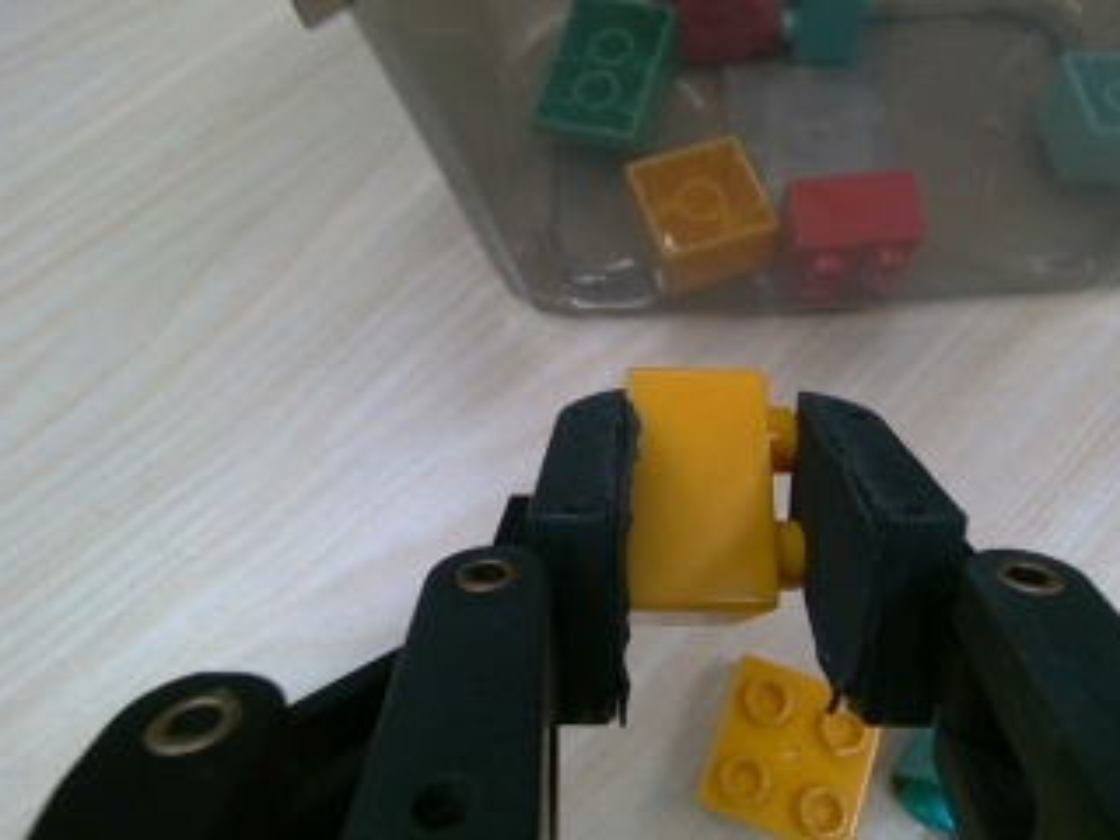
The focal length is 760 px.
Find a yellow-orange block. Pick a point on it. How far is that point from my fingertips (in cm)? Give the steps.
Where the fingertips would meet: at (712, 470), depth ≈ 11.4 cm
Yellow-orange block: at (785, 778), depth ≈ 15.2 cm
Ahead = object depth - fingertip depth = 15.2 - 11.4 = 3.8 cm
Right of the fingertips ≈ 1.8 cm
Down from the fingertips ≈ 6.5 cm
Distance = √(ahead² + right² + down²) = √(3.8² + 1.8² + 6.5²) = 7.7 cm
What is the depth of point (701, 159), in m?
0.148
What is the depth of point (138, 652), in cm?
18.7
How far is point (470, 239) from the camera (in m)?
0.233
